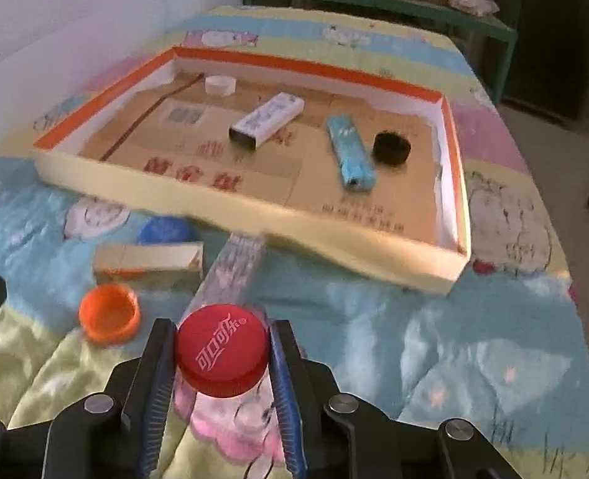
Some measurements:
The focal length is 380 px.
The distance between the lens and the blue cap at (164, 231) is 20.9 cm.
The teal box at (351, 153) sits 27.7 cm from the camera.
Checking the white box at (267, 119) against the shallow orange-rimmed cardboard tray at (251, 209), the farther from the camera turns out to be the white box.
The straight-line distance between the white box at (267, 119) and the white cap at (220, 85) is 8.9 cm.
In the real scene, the blue cap at (164, 231) and the tan box at (148, 265) are separated by 2.9 cm, point to point.
